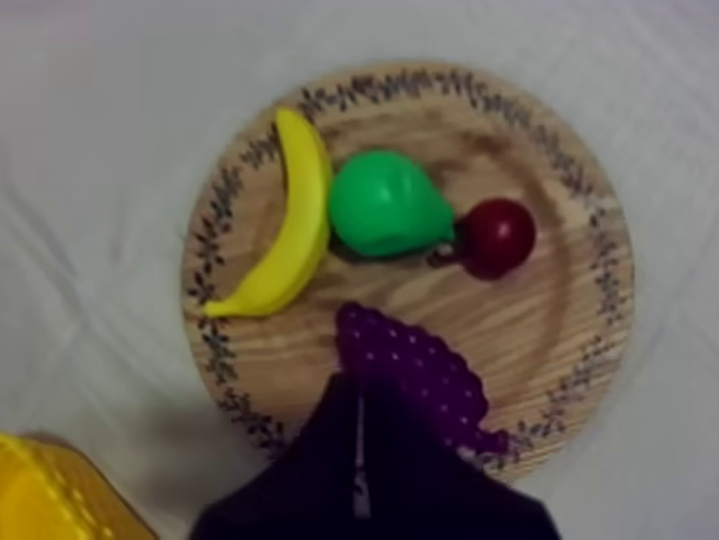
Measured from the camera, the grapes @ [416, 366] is 33 centimetres away.
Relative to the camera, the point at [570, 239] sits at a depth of 38 centimetres.
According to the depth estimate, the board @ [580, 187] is 38 centimetres from the camera.
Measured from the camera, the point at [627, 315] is 36 centimetres away.
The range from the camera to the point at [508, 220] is 35 centimetres.
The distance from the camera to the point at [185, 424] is 39 centimetres.
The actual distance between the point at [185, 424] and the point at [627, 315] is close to 33 centimetres.
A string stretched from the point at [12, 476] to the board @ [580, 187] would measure 51 centimetres.
